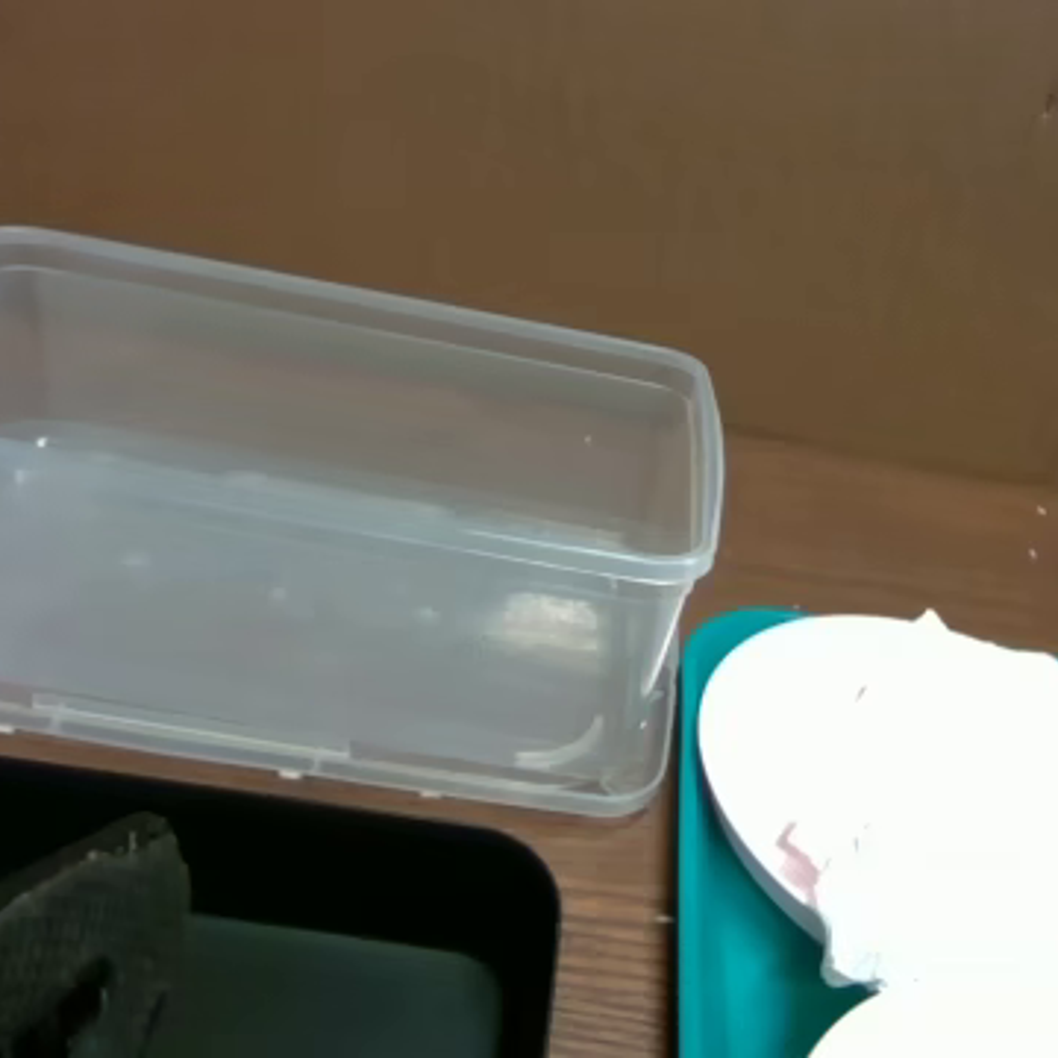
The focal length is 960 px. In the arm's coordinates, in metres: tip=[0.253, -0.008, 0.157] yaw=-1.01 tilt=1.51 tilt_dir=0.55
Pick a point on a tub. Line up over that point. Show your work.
Tub: pixel (207, 501)
Spot straight below the gripper: below the image
Gap right in the image: about -0.107 m
Gap up in the image: about 0.162 m
Image right, in the arm's axes = (cos(yaw), sin(yaw)) = (cos(-1.01), sin(-1.01)) = (0.532, -0.847)
Image up, in the arm's axes = (-sin(yaw), cos(yaw)) = (0.847, 0.532)
Move = gap right * image right + gap up * image up = -0.107 * (0.532, -0.847) + 0.162 * (0.847, 0.532) = (0.080, 0.177) m
New position = tip + move = (0.253, -0.008) + (0.080, 0.177) = (0.333, 0.169) m
Length of the move = sqrt(0.080^2 + 0.177^2) = 0.194 m
Lined up already (within 0.02 m)? 0.194 >= 0.02, so no
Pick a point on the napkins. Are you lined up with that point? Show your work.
Napkins: pixel (938, 777)
Spot straight below the gripper: below the image
Gap right in the image: about 0.146 m
Gap up in the image: about 0.204 m
Image right, in the arm's axes = (cos(yaw), sin(yaw)) = (cos(-1.01), sin(-1.01)) = (0.532, -0.847)
Image up, in the arm's axes = (-sin(yaw), cos(yaw)) = (0.847, 0.532)
Move = gap right * image right + gap up * image up = 0.146 * (0.532, -0.847) + 0.204 * (0.847, 0.532) = (0.250, -0.015) m
New position = tip + move = (0.253, -0.008) + (0.250, -0.015) = (0.503, -0.023) m
Length of the move = sqrt(0.250^2 + (-0.015)^2) = 0.250 m
Lined up (within 0.02 m)? 0.250 >= 0.02, so no
